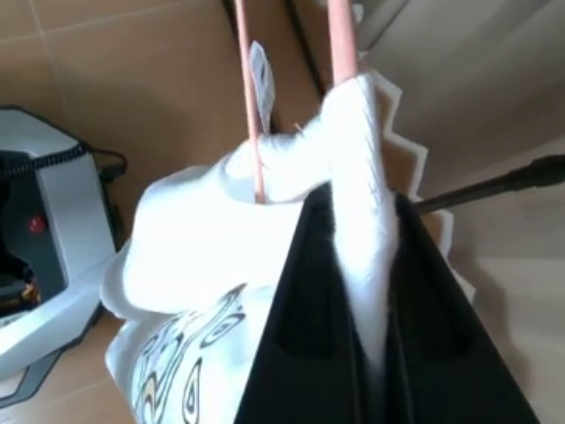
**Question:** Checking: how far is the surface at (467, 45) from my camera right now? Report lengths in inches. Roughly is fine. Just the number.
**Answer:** 39

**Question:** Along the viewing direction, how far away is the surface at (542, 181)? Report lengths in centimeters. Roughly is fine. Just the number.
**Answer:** 55

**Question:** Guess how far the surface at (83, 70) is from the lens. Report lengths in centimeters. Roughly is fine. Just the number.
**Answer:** 119

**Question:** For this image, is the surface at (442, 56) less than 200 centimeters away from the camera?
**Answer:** Yep

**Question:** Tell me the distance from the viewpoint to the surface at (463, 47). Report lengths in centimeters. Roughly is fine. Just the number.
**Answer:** 100

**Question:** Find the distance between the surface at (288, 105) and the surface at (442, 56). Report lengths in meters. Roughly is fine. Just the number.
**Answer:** 0.40

